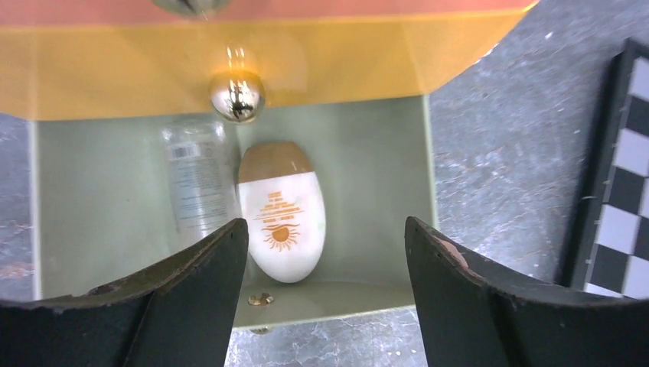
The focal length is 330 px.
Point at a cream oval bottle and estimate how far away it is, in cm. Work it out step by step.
Location: (280, 194)
Edges: (271, 143), (295, 281)
Span in the image = sqrt((295 - 271)^2 + (281 - 143)^2) = 140 px
Actual span ≈ 10.0 cm
Distance from the camera = focal length * actual span / span in the image = 330 * 10.0 / 140 = 23.6 cm
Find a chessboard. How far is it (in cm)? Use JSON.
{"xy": [607, 263], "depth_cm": 28.3}
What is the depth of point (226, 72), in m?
0.13
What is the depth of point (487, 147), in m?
0.30
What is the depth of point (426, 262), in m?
0.12
